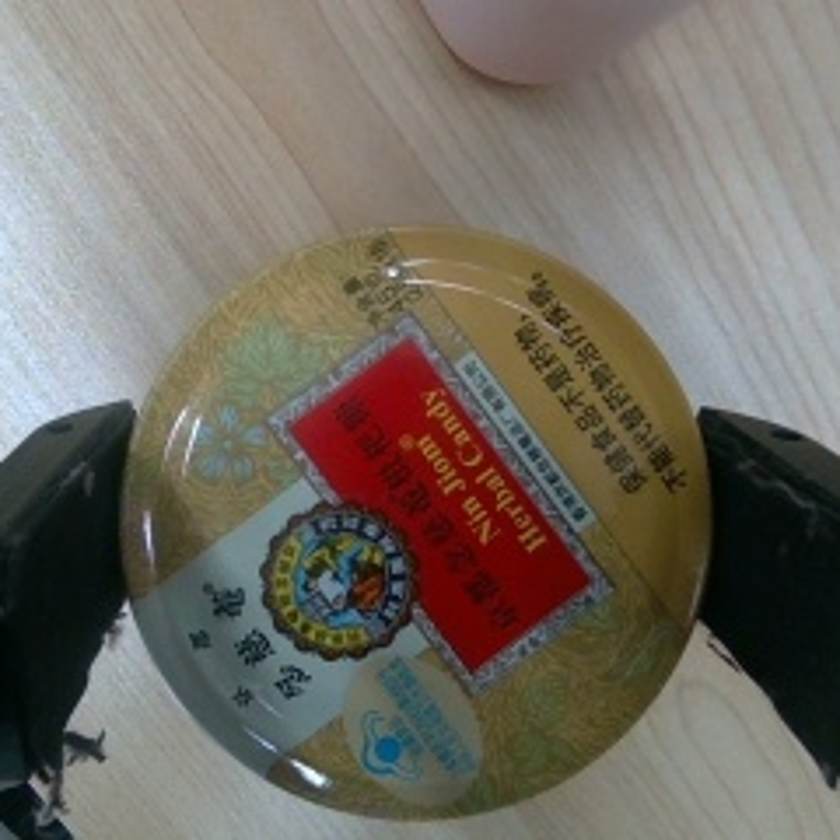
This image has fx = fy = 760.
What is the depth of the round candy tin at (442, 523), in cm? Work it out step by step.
Real size ≈ 6.5 cm
Edges: (124, 523), (708, 523)
Apparent size = 708 - 124 = 584 px
Depth = focal length · real size / apparent size = 760 · 6.5 / 584 = 8.5 cm
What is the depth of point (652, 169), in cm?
15.3
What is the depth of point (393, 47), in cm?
14.6
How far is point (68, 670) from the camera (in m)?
0.077
